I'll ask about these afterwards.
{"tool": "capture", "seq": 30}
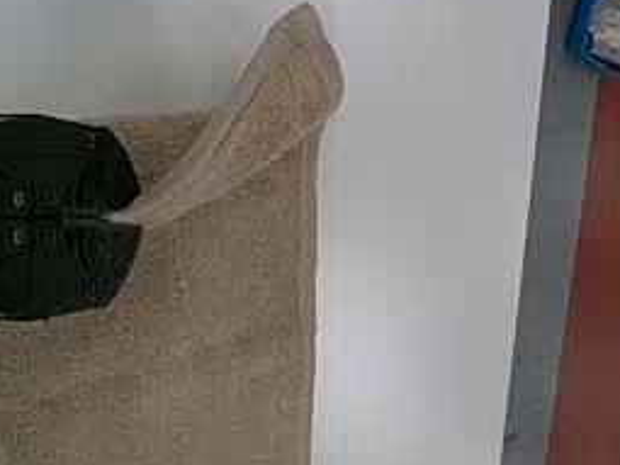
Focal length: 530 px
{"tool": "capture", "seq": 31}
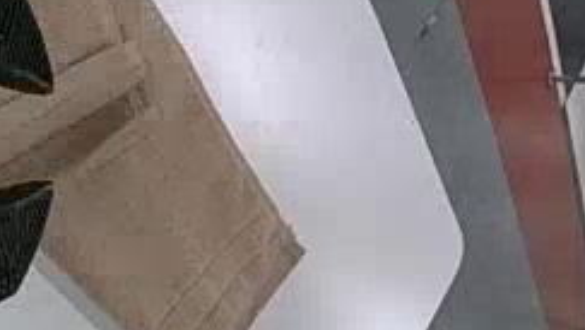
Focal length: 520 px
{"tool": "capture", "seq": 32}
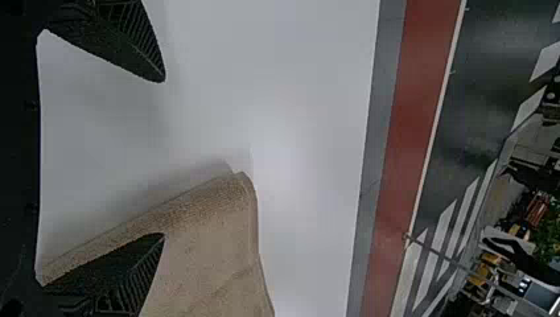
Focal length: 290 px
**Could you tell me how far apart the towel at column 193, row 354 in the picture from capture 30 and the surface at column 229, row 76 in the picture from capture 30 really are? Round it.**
14 cm.

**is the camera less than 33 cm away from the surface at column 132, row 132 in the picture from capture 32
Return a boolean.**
True

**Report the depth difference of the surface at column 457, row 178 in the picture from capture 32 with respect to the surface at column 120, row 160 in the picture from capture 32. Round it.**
363 cm.

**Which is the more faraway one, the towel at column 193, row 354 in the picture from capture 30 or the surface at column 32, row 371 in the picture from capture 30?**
The towel at column 193, row 354 in the picture from capture 30.

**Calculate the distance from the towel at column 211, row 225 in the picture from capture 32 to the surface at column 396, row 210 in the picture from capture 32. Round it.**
285 cm.

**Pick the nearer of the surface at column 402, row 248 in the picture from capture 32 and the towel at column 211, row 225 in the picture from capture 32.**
The towel at column 211, row 225 in the picture from capture 32.

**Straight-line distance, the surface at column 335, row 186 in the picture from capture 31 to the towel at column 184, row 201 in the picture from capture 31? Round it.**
19 cm.

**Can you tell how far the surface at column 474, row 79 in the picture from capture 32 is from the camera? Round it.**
301 cm.

